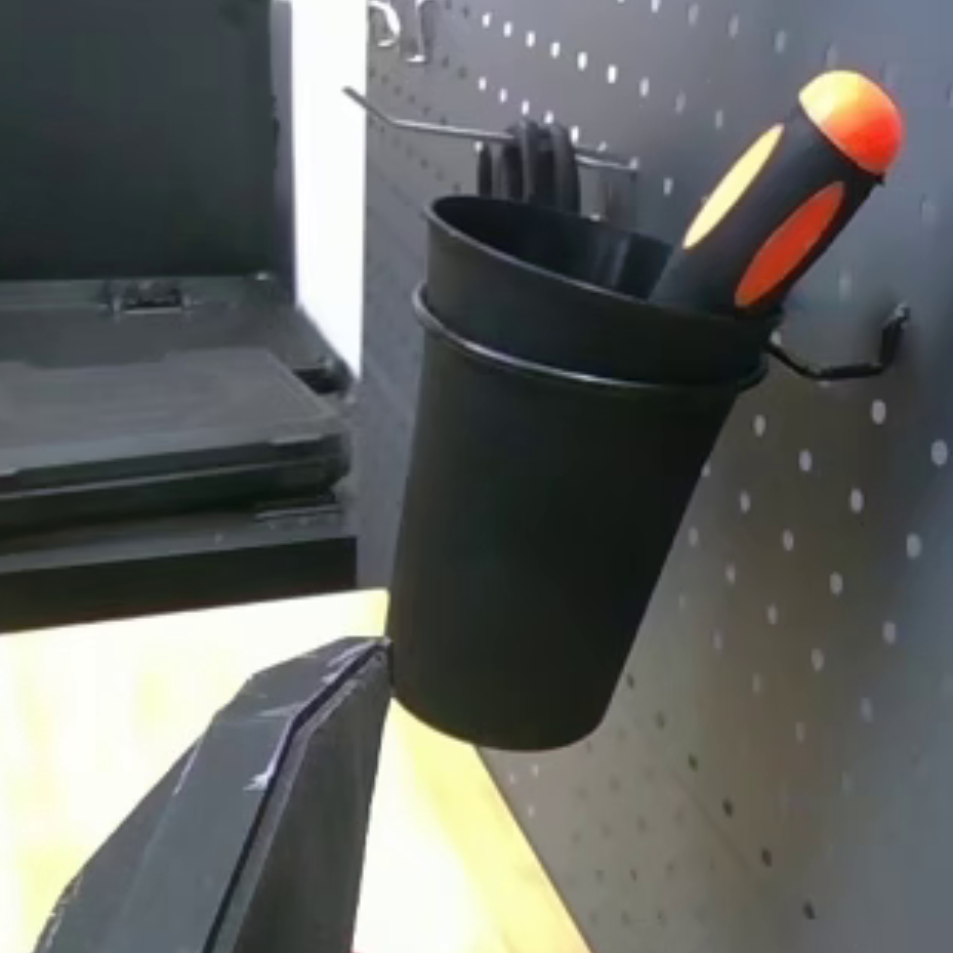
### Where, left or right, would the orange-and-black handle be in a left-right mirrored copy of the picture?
left

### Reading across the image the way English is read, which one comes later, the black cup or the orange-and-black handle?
the orange-and-black handle

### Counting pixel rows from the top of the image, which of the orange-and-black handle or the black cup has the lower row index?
the orange-and-black handle

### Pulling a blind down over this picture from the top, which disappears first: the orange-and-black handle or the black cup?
the orange-and-black handle

